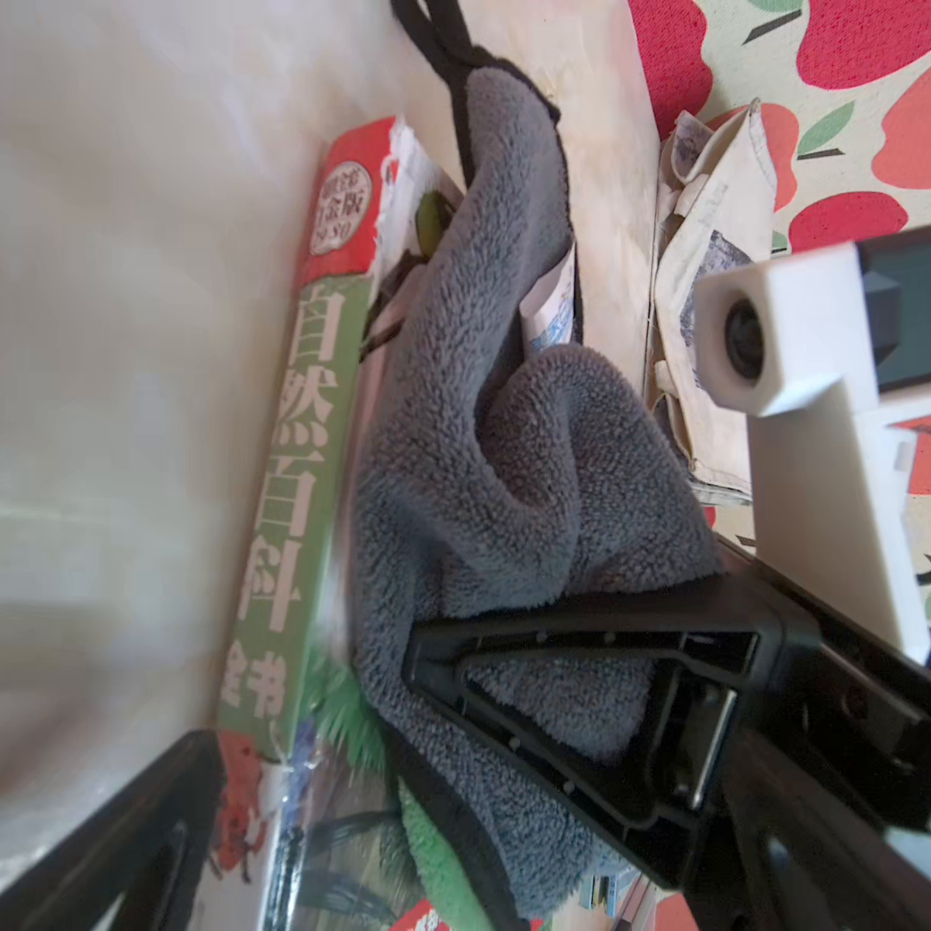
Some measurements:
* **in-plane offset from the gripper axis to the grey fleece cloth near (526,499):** 1.1 centimetres to the right, then 3.0 centimetres up.
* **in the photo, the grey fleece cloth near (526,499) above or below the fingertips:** Above.
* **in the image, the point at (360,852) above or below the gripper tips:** Below.
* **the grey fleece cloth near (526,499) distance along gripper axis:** 3.4 centimetres.
